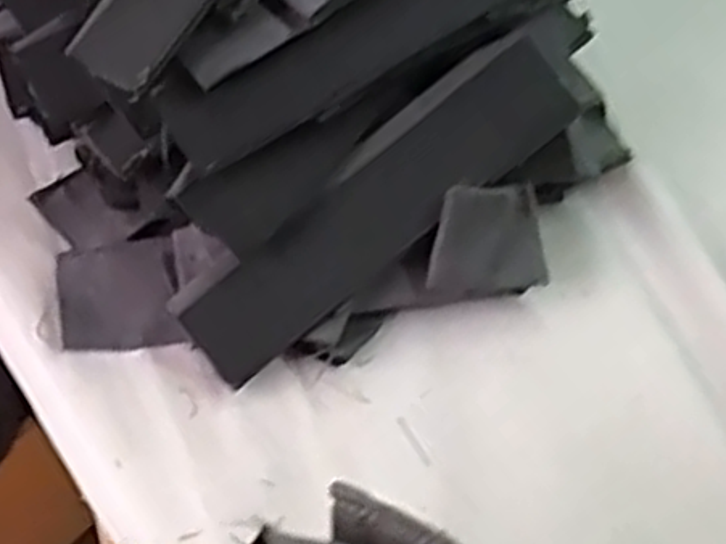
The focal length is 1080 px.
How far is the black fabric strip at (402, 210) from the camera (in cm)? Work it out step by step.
Opposite edges: (195, 346), (551, 62)
Real size ≈ 18.3 cm
Size in pixels = sqrt((551 - 195)^2 + (346 - 62)^2) = 455 px
Distance = focal length * real size / size in pixels = 1080 * 18.3 / 455 = 43.4 cm
